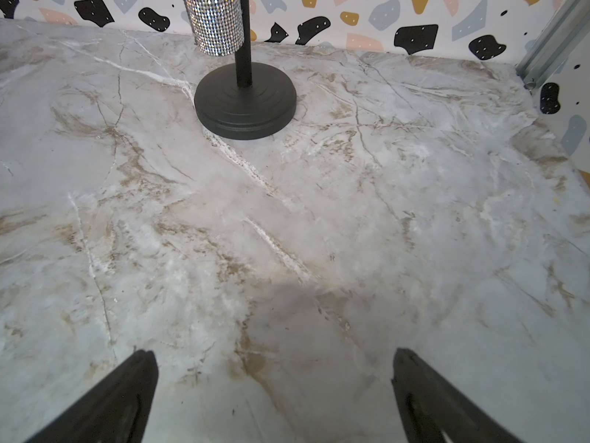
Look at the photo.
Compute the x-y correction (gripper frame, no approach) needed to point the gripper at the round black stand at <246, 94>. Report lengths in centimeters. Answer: Left by 3.1 cm / up by 8.1 cm.
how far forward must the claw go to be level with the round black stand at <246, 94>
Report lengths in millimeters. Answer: 221 mm.
